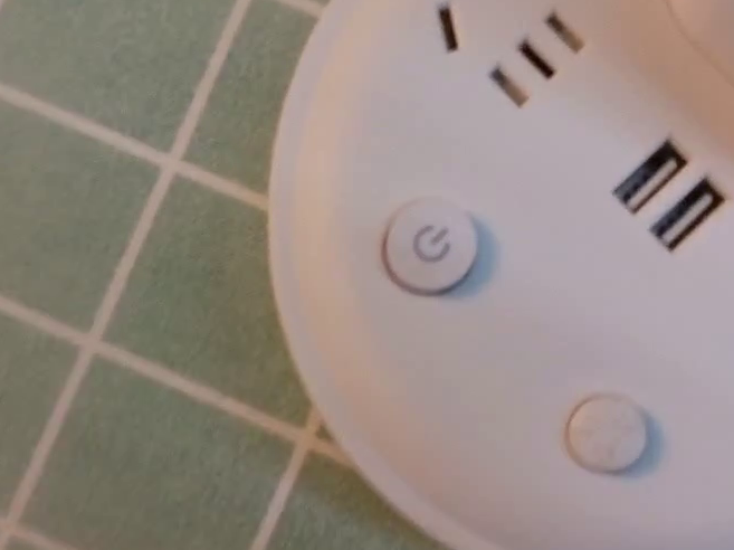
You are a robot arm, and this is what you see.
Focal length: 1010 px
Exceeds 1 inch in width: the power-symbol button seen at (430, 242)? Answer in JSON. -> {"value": false}
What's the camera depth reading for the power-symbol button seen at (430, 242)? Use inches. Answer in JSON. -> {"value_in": 6.6}
